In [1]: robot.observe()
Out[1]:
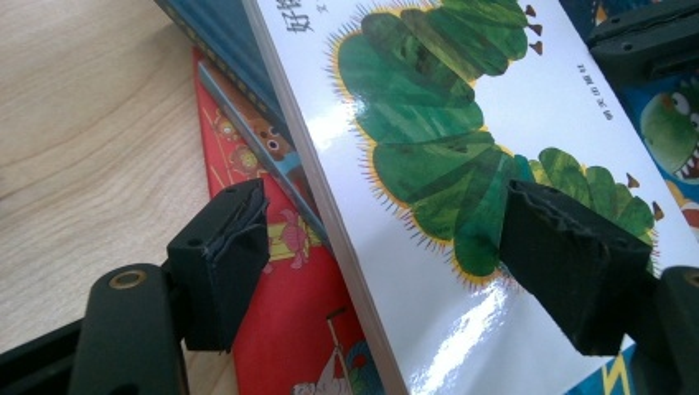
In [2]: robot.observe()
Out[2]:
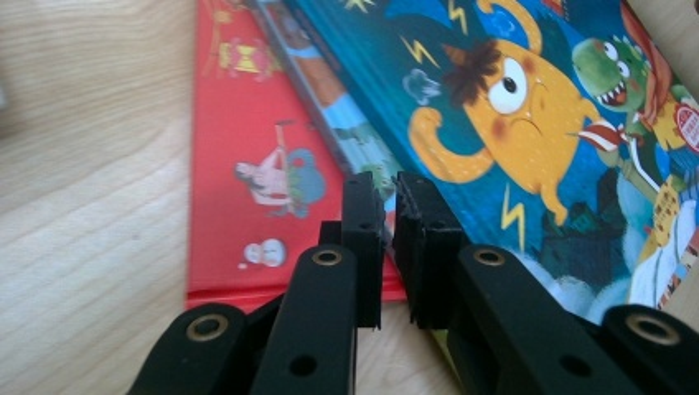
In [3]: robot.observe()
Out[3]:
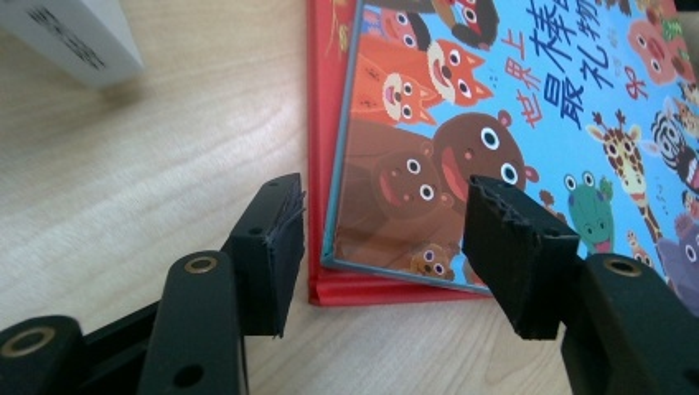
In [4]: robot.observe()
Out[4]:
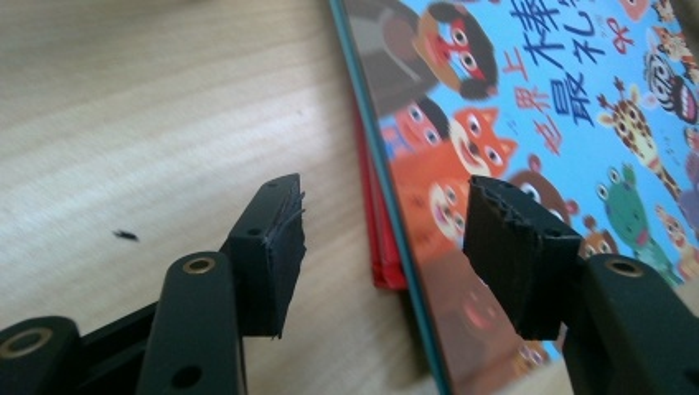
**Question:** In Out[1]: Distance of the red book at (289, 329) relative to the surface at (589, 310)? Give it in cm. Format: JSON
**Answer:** {"estimate_cm": 8.3}

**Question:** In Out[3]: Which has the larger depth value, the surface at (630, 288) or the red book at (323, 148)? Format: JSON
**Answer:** {"estimate": "red book at (323, 148)"}

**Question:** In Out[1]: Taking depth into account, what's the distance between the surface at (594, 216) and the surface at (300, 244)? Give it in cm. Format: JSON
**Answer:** {"estimate_cm": 8.4}

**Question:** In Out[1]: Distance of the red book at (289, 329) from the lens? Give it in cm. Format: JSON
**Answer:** {"estimate_cm": 11.4}

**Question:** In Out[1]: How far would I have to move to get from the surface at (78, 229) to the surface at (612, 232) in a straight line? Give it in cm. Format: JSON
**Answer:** {"estimate_cm": 14.5}

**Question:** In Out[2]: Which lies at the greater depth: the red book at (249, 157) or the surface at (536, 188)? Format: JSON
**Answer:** {"estimate": "surface at (536, 188)"}

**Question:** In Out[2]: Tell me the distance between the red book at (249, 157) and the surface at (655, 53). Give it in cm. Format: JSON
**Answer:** {"estimate_cm": 26.8}

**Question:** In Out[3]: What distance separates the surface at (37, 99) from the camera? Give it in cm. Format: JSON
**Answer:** {"estimate_cm": 9.9}

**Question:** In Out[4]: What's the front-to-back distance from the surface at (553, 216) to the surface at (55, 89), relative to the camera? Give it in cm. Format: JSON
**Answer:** {"estimate_cm": 2.7}

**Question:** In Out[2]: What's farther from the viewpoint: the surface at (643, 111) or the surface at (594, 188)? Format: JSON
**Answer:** {"estimate": "surface at (643, 111)"}

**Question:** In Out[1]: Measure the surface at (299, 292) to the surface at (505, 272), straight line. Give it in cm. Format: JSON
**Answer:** {"estimate_cm": 6.4}

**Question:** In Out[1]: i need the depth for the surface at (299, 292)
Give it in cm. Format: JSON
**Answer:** {"estimate_cm": 11.8}

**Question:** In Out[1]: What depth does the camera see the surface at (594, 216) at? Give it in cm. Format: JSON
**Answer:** {"estimate_cm": 7.2}

